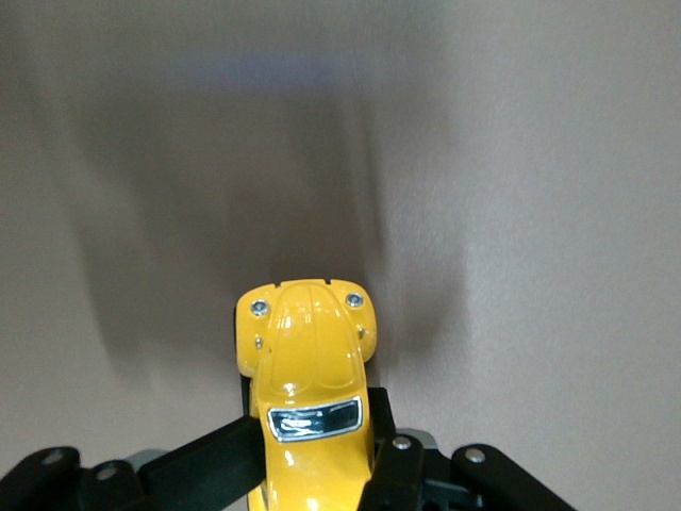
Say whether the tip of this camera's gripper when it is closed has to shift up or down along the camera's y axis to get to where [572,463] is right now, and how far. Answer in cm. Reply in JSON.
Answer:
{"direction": "down", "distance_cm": 2.7}

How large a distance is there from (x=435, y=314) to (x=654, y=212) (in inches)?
3.33

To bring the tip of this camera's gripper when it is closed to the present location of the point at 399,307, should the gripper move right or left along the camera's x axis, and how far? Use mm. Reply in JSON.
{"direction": "right", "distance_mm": 32}

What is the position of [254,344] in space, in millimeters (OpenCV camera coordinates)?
(-28, 28, 130)

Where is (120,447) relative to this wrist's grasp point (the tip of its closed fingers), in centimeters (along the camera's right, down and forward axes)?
(-8.6, 2.3, 1.3)

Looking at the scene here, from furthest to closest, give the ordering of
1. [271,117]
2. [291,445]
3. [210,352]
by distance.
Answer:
[210,352]
[271,117]
[291,445]

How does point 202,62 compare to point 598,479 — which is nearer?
point 202,62

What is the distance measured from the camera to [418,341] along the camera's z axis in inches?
6.33

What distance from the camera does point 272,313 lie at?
0.128 meters

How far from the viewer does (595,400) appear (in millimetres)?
164

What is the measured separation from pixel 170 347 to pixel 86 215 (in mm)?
60

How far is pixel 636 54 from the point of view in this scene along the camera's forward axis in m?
0.132

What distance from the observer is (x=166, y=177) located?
148 millimetres

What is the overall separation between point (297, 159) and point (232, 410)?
0.106 metres

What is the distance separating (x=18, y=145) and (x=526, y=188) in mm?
183

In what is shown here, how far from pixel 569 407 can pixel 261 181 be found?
0.151m

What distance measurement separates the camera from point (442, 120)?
0.461 feet

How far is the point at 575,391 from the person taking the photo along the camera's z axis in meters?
0.163

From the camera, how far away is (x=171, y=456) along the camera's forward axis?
4.47 inches

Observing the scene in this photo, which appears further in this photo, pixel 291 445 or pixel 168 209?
pixel 168 209

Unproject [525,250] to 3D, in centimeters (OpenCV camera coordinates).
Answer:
(6.7, -0.2, 15.0)

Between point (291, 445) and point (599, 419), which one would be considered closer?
point (291, 445)

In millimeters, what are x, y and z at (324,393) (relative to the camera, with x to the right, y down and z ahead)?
(-6, 41, 125)

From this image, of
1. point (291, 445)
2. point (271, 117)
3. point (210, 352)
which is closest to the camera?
point (291, 445)

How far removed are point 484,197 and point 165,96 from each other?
0.117 m

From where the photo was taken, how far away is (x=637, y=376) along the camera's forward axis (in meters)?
0.160

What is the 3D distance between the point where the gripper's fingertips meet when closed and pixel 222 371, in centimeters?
4.1
